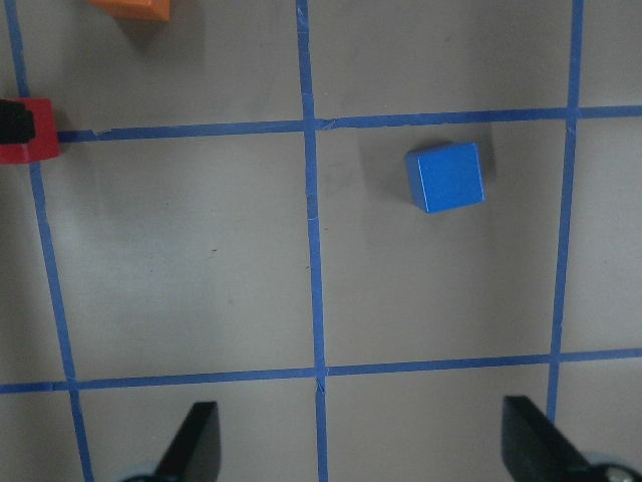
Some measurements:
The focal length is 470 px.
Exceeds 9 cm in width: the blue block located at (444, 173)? no
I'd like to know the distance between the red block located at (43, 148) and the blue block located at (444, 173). around 32.8 cm
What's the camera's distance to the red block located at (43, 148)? around 38.1 cm
